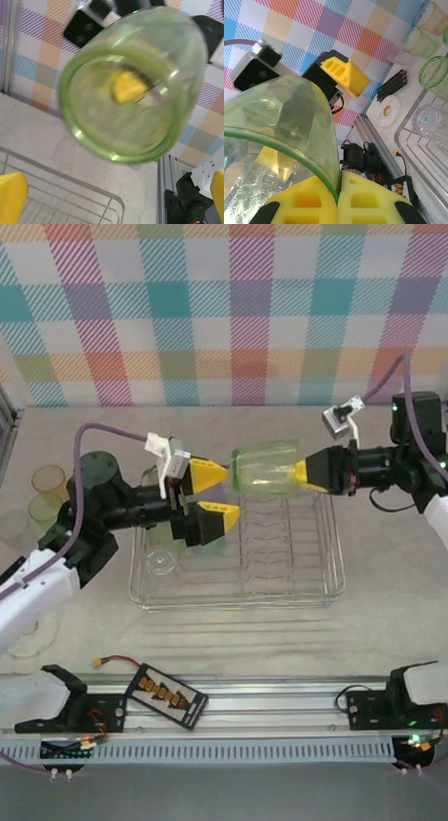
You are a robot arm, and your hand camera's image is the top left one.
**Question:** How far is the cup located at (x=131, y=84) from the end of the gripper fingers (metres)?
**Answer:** 0.050 metres

